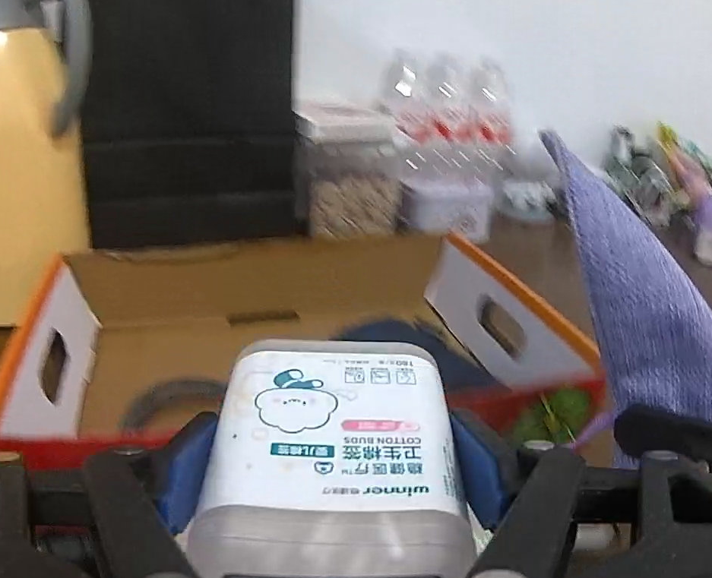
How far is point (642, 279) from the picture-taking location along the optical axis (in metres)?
0.167

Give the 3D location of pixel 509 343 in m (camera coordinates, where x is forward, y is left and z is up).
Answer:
(0.403, -0.112, -0.040)

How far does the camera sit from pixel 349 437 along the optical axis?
123 mm

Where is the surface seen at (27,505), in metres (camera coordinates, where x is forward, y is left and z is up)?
(0.075, 0.052, -0.035)

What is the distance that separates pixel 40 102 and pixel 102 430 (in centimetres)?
26.3

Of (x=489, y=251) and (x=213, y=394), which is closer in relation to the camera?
(x=213, y=394)

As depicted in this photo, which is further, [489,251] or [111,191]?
[489,251]

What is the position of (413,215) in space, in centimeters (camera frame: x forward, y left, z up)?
(66.7, -6.8, 8.7)

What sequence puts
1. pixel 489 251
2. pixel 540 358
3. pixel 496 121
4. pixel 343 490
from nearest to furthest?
pixel 343 490 < pixel 540 358 < pixel 489 251 < pixel 496 121

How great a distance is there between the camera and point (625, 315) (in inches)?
6.74

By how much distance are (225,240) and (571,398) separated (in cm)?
42.9

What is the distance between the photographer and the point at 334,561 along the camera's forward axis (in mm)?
100

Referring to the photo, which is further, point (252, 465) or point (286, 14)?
point (286, 14)

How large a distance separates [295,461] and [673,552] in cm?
7.8

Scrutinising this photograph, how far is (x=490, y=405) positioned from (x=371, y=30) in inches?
22.35

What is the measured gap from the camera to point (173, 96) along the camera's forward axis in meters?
0.543

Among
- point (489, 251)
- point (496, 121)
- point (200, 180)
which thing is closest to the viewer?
point (200, 180)

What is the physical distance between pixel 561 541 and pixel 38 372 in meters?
0.308

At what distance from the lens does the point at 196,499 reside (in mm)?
114

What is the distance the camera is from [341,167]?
0.616 metres

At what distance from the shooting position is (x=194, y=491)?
0.375 ft

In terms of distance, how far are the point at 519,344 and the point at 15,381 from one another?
324 millimetres

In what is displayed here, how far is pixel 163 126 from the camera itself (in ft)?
1.810
